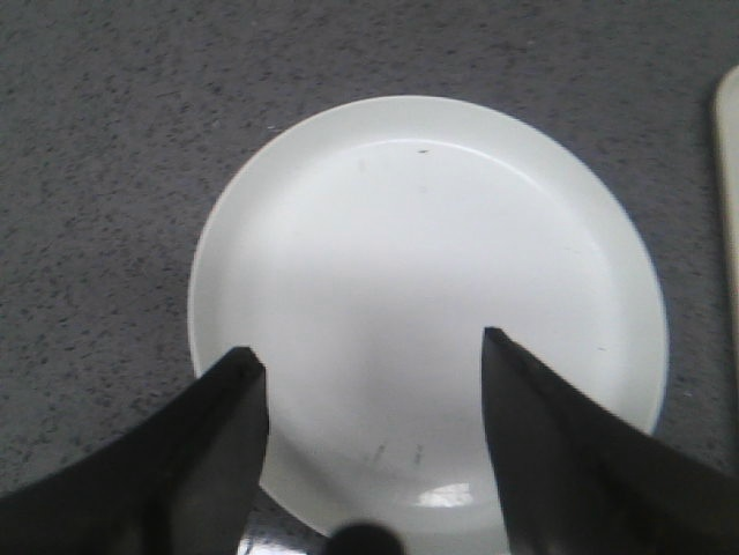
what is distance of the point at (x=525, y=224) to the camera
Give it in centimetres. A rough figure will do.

around 26 centimetres

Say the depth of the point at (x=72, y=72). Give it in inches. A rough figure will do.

around 11 inches

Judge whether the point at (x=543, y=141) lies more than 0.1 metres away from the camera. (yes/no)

yes

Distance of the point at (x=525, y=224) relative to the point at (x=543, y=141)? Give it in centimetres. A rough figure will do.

around 4 centimetres

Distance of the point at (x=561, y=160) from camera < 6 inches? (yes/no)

no

